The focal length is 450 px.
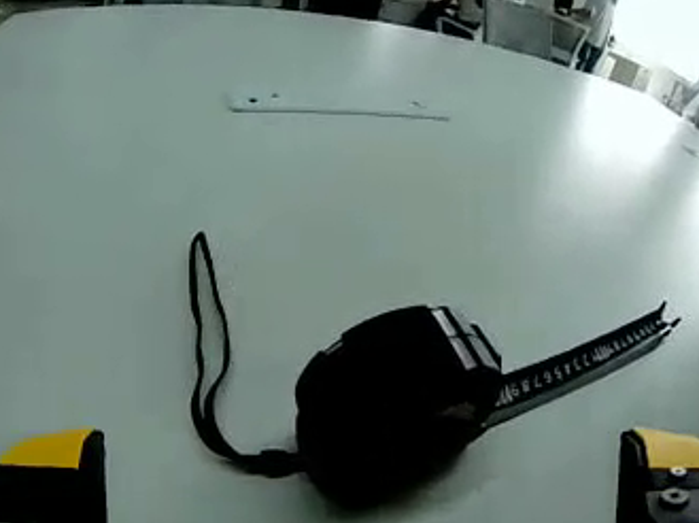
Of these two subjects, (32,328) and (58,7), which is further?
(58,7)

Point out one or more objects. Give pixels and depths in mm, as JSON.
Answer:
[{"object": "black tape measure", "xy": [391, 396], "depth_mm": 152}, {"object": "white table", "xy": [43, 186], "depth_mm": 298}]

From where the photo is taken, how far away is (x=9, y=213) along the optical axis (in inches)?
10.52

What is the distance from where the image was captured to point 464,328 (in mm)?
174

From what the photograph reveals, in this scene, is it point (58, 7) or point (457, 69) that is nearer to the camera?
point (457, 69)

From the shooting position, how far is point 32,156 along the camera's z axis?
1.063 feet

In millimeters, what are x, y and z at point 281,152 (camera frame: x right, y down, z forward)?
(-65, -102, 411)

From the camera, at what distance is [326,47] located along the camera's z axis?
73.2cm

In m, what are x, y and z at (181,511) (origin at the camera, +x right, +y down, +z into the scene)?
(-0.075, 0.109, 0.165)

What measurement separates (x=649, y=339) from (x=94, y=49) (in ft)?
2.56

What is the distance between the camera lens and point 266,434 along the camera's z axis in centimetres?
20.4

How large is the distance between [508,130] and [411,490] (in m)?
0.56

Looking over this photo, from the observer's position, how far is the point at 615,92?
4.286 feet

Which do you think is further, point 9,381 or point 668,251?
point 668,251

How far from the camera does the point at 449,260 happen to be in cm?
33.8

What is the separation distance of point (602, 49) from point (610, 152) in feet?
13.71

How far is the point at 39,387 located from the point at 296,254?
189 mm

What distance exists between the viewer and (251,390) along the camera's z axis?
22.2 centimetres
